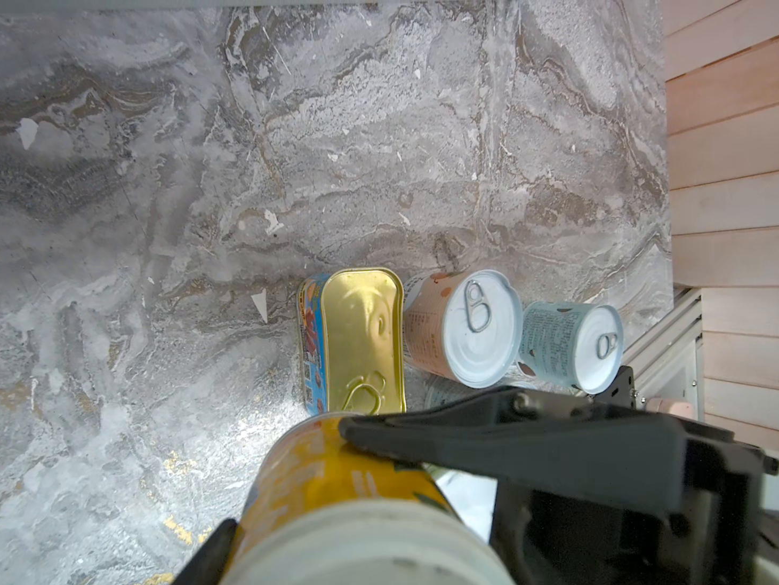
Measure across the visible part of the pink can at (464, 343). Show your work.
Real span ≈ 6.9 cm
Edges: (464, 273), (464, 385)
Apparent span = 385 − 273 = 112 px
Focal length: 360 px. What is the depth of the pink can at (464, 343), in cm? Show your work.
Distance = focal length × real span ÷ apparent span = 360 × 6.9 ÷ 112 = 22.2 cm
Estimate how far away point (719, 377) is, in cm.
56.7
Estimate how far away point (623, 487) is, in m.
0.08
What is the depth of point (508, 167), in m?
0.32
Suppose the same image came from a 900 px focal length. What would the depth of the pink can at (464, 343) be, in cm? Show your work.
Distance = focal length × real span ÷ apparent span = 900 × 6.9 ÷ 112 = 55.4 cm
